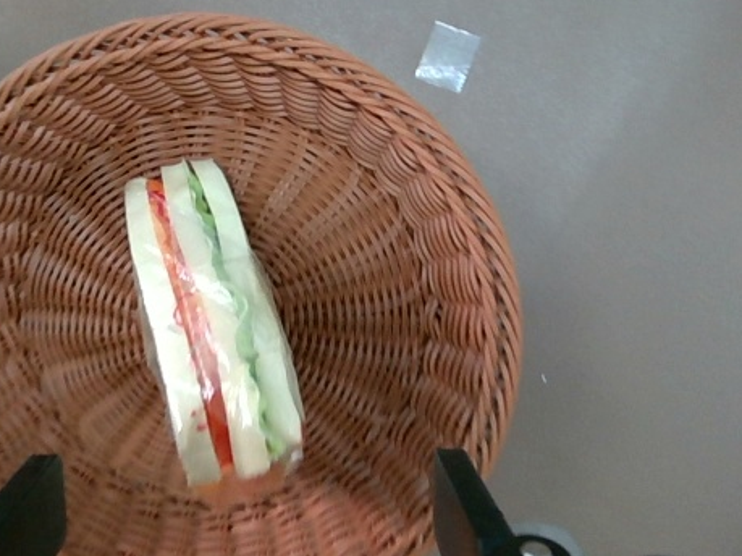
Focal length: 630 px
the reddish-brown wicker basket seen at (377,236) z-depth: 322 mm
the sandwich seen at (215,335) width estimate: 51 mm
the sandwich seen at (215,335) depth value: 243 mm
